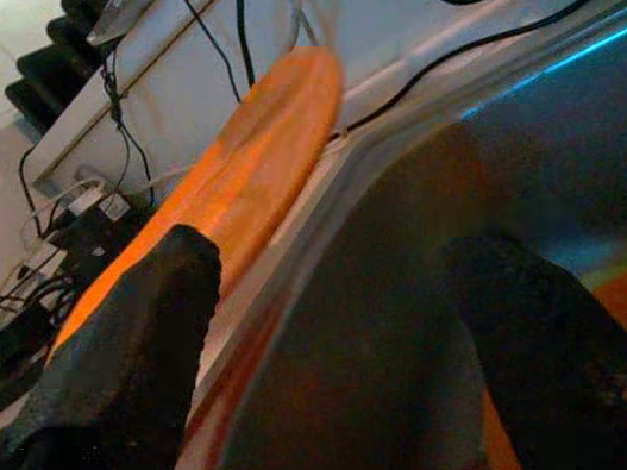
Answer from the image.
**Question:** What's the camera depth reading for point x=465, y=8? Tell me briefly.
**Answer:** The distance from the camera to point x=465, y=8 is 15.9 inches.

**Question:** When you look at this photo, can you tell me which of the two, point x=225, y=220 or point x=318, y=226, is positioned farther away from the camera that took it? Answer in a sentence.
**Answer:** Of the pair point x=225, y=220 and point x=318, y=226, the one farther out is point x=318, y=226.

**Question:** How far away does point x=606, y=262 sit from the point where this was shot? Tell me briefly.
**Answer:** Point x=606, y=262 appears at a camera distance of 14.2 inches.

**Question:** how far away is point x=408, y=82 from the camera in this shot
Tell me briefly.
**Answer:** By my estimate, point x=408, y=82 is 17.8 inches from the camera.

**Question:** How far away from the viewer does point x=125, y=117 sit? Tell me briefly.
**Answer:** The depth of point x=125, y=117 is 25.6 inches.

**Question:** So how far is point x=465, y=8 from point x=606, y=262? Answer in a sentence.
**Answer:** Taking depth into account, point x=465, y=8 and point x=606, y=262 are 9.4 inches apart.

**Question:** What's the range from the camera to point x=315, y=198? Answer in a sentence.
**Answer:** In this image, the depth of point x=315, y=198 is roughly 16.5 inches.

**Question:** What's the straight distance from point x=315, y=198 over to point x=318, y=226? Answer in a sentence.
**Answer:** The segment joining point x=315, y=198 and point x=318, y=226 has a length of 2.3 inches.

